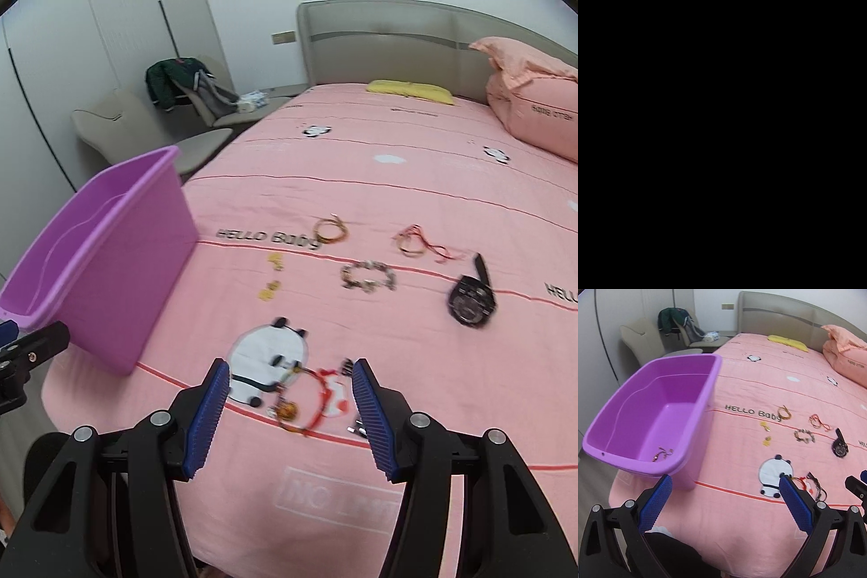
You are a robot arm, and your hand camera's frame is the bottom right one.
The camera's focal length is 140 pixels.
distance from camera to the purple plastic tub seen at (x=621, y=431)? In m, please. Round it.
~0.29 m
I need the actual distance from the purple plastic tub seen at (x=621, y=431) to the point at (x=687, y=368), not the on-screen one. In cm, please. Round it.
~27 cm
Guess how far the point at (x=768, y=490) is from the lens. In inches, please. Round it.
~11 in
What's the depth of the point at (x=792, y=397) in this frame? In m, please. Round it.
~0.52 m
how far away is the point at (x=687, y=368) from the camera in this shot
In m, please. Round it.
~0.39 m
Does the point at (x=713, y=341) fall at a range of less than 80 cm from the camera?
Nope
